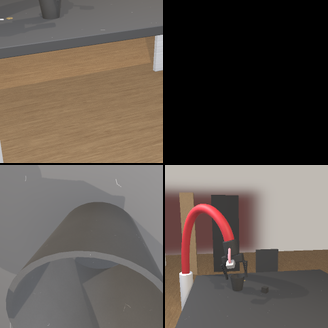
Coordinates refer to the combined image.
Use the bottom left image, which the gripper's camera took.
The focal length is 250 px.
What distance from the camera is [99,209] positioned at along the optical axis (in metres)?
0.155

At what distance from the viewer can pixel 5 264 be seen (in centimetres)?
21.5

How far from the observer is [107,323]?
0.164 metres

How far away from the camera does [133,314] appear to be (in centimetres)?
15.7

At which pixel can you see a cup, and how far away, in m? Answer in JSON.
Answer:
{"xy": [94, 295], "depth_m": 0.181}

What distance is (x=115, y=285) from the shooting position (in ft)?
0.598

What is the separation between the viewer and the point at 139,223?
179 mm
